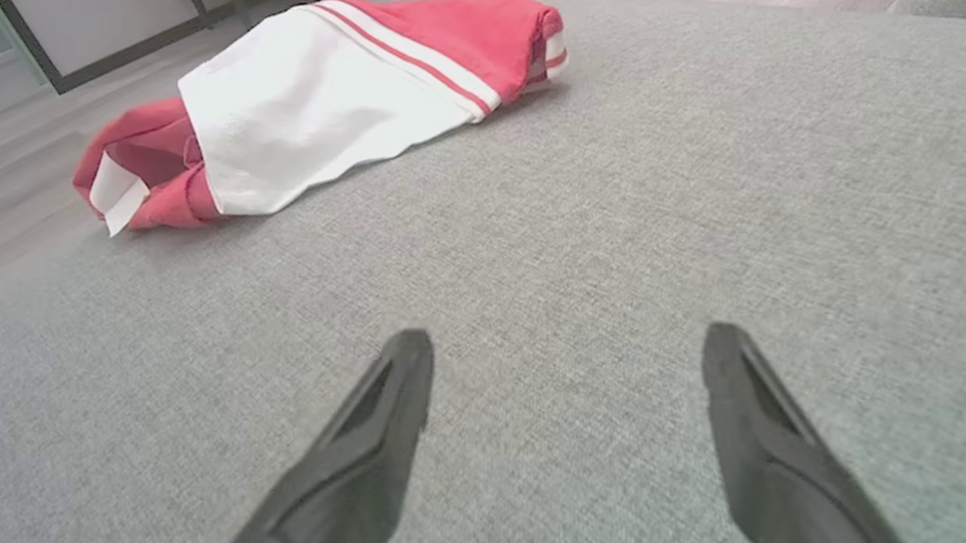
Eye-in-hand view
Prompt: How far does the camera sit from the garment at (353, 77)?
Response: That's 31.9cm.

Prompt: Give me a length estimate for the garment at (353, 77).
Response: Roughly 23.4cm at its longest.

